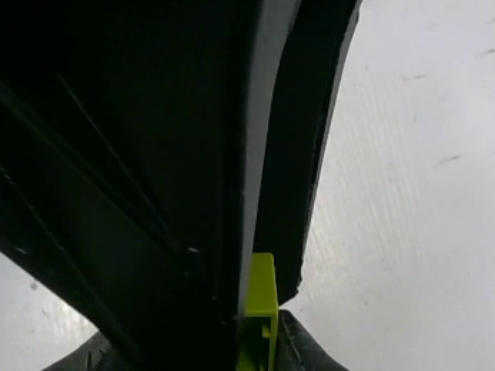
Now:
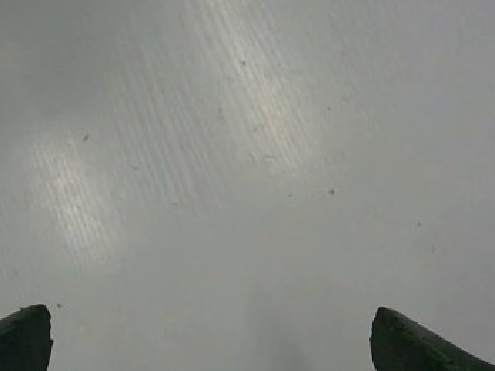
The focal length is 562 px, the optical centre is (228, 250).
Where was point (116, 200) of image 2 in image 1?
hidden
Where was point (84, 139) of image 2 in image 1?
hidden
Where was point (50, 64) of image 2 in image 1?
hidden
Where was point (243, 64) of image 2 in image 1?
hidden
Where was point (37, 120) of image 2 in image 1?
hidden
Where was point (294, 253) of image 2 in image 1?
out of view
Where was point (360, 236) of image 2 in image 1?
out of view
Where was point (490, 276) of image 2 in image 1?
out of view
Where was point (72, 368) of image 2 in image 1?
out of view
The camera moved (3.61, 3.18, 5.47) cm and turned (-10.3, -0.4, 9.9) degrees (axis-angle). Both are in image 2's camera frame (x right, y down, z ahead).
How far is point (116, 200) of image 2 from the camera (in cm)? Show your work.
Match in image 1: hidden, so can't triangulate
Estimated depth ~ 31.9 cm
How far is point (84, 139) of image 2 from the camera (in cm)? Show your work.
Match in image 1: hidden, so can't triangulate
Estimated depth ~ 32.0 cm
